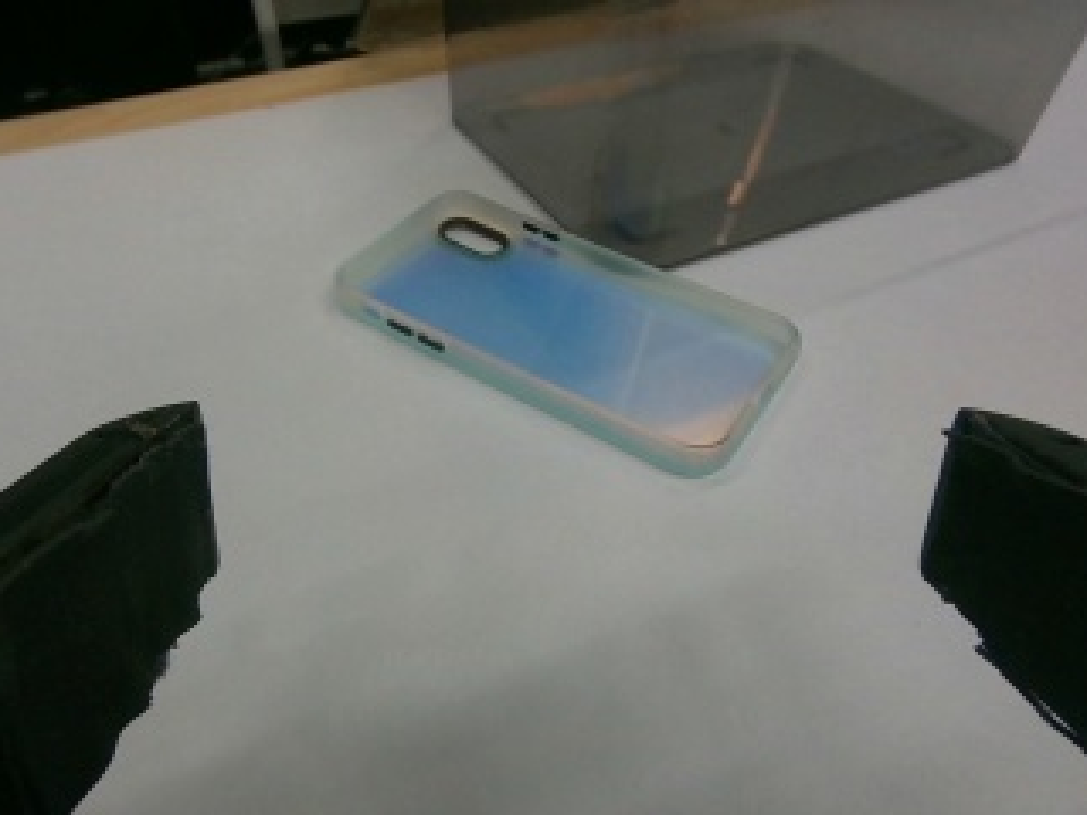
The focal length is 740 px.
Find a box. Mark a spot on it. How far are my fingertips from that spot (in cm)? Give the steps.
Where the fingertips would meet: at (562, 457), depth ≈ 11.4 cm
Box: at (698, 123), depth ≈ 23.3 cm
Forward = object depth − fingertip depth = 23.3 − 11.4 = 11.9 cm
Right of the fingertips ≈ 5.3 cm
Down from the fingertips ≈ -9.8 cm
Total distance = √(forward² + right² + down²) = √(11.9² + 5.3² + (-9.8)²) = 16.3 cm
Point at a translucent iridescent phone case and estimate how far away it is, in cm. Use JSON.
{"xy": [626, 348], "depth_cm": 24.2}
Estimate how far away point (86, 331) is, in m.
0.25
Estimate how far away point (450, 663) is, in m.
0.17
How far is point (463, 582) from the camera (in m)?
0.18
